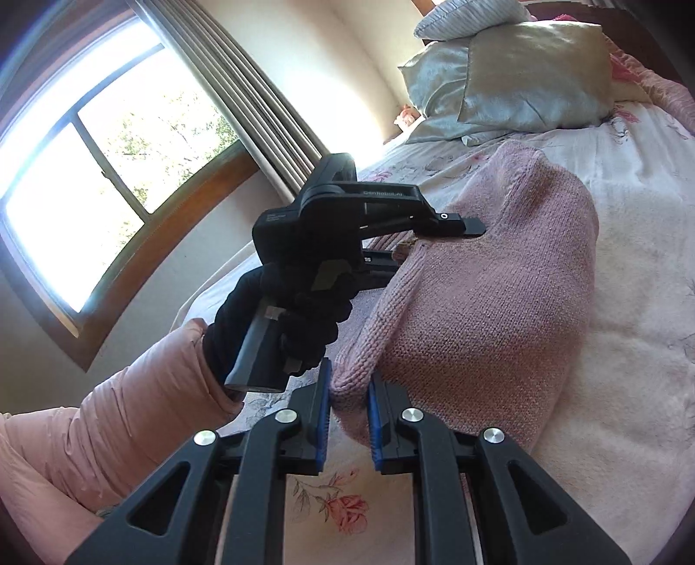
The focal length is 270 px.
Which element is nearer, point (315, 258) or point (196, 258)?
point (315, 258)

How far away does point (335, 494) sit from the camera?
0.181 m

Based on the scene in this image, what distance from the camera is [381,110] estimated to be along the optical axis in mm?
1568

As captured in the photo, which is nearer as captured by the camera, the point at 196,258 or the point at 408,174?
the point at 408,174

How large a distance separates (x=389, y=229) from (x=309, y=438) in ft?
0.518

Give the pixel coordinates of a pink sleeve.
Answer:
(108, 435)

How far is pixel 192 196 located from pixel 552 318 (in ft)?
4.389

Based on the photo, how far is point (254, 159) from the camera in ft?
3.497

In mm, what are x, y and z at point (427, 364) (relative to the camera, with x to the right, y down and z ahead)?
(37, 32, 116)

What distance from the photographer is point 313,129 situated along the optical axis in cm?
119.1

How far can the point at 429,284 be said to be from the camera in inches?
5.71

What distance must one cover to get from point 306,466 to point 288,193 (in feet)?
4.184

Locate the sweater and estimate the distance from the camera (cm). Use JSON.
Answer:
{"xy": [487, 304], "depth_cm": 12.2}

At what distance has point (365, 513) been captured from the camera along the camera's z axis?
15.7 cm

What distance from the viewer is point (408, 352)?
11.9 centimetres

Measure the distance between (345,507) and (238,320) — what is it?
0.179 metres

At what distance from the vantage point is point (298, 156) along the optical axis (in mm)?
1167

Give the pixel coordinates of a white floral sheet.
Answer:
(629, 312)

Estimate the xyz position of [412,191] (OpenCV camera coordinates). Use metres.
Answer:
(0.045, -0.072, 0.171)

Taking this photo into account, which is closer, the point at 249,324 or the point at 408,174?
the point at 249,324
